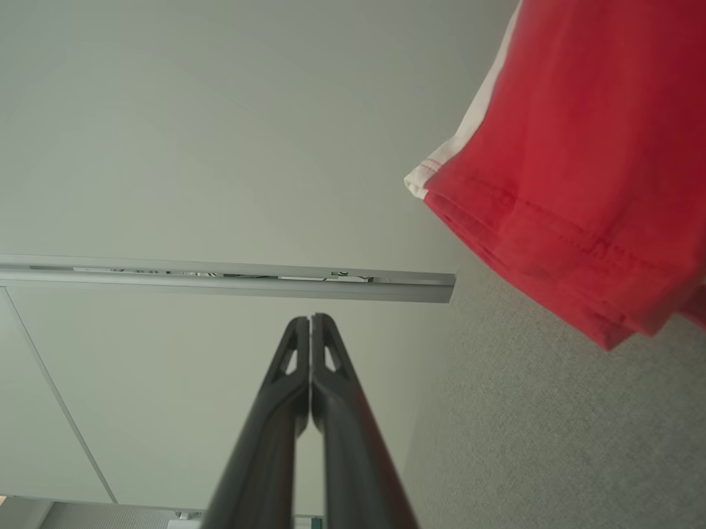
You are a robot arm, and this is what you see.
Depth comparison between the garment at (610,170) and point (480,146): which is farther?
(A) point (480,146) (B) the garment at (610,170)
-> A
